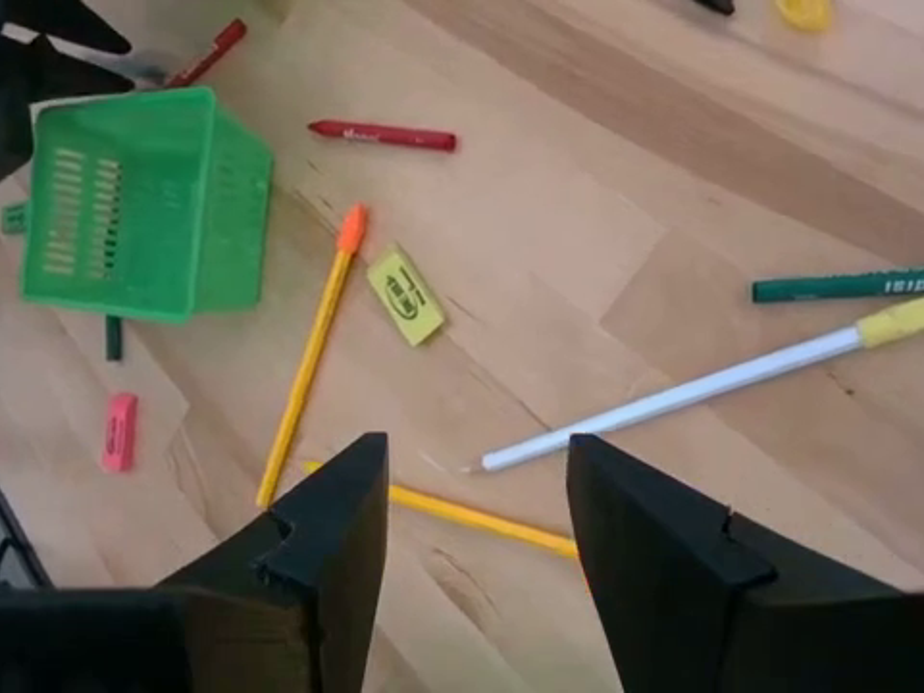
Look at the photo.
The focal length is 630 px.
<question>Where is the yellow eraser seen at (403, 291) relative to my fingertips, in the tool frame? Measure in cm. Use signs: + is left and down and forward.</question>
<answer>(2.1, 2.2, 19.1)</answer>
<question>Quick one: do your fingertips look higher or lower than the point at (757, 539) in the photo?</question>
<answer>higher</answer>
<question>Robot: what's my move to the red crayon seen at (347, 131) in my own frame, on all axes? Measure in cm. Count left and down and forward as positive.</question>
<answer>(5.0, -4.9, 23.9)</answer>
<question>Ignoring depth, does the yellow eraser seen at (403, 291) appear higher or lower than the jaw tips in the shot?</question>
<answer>higher</answer>
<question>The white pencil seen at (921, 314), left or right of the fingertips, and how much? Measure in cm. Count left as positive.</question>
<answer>-14.8</answer>
